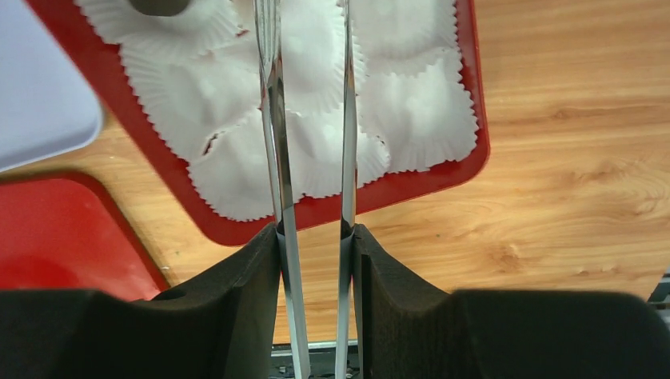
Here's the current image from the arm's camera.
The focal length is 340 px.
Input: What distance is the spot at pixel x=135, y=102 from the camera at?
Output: 19.2 centimeters
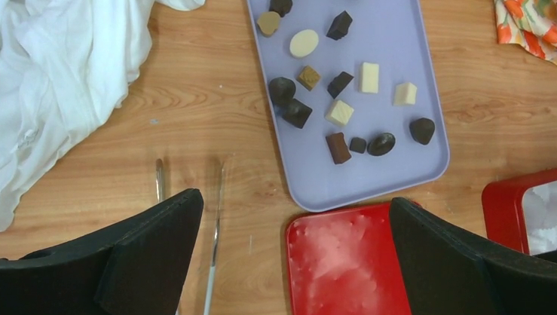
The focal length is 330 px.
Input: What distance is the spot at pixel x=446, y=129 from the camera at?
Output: 43.2 centimeters
